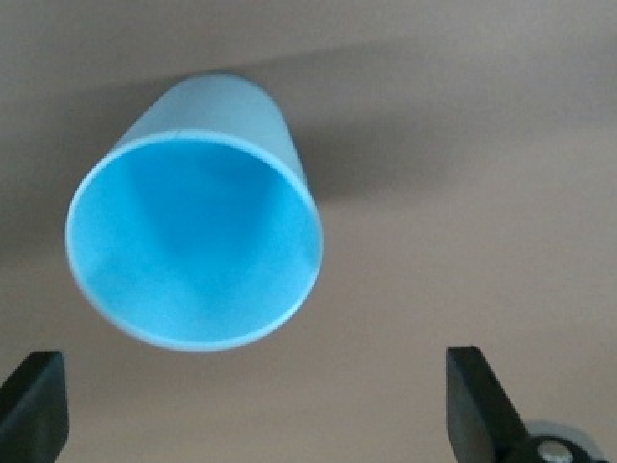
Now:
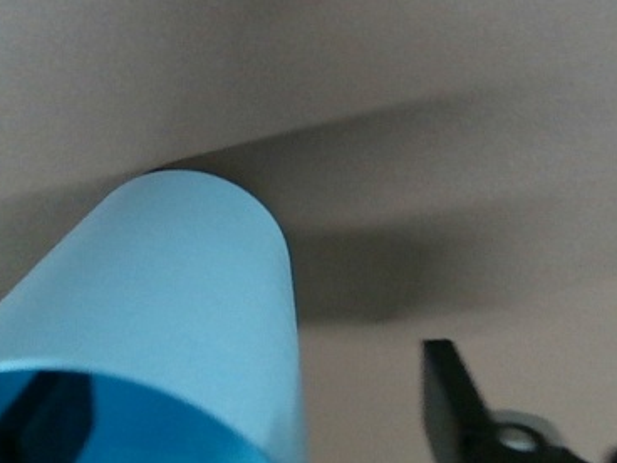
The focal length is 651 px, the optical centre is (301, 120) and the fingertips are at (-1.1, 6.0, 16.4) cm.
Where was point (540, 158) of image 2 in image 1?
[451, 77]
